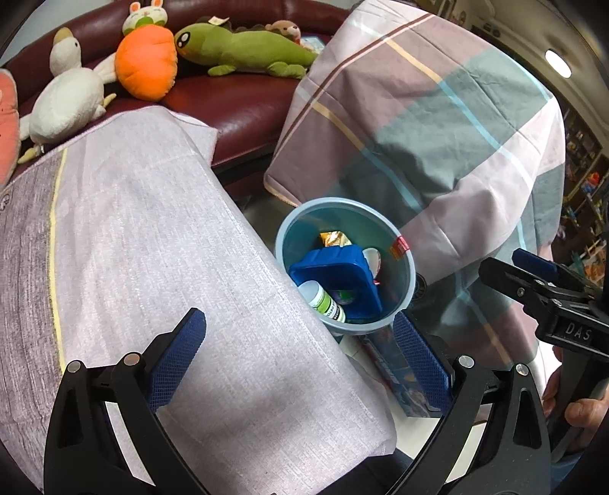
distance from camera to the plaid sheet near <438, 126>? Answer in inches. About 12.0 in
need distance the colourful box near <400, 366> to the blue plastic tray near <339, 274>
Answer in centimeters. About 43.4 cm
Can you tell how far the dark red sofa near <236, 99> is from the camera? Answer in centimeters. About 57.7 cm
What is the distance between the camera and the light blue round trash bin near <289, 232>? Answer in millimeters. About 372 mm
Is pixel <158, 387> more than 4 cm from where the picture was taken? Yes
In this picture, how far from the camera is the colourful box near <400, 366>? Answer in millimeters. About 552 mm
